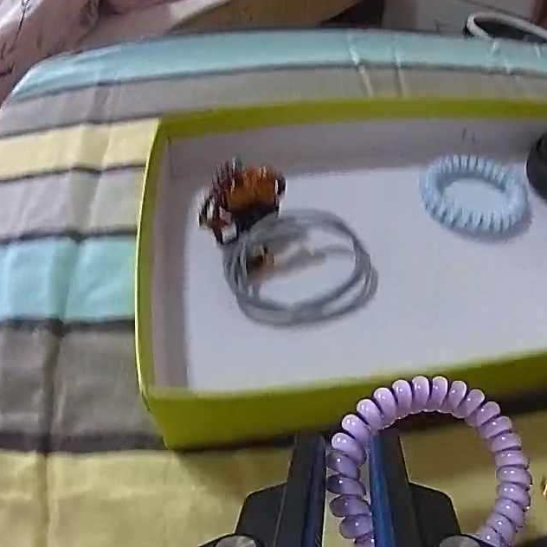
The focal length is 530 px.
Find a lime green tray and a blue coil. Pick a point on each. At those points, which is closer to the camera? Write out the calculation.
Lime green tray: at (443, 294), depth ~ 21.2 cm
Blue coil: at (474, 196), depth ~ 25.4 cm
Depths: 21.2 < 25.4
Closer to the camera: lime green tray
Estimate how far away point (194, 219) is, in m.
0.23
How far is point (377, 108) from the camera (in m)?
0.25
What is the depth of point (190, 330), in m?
0.19
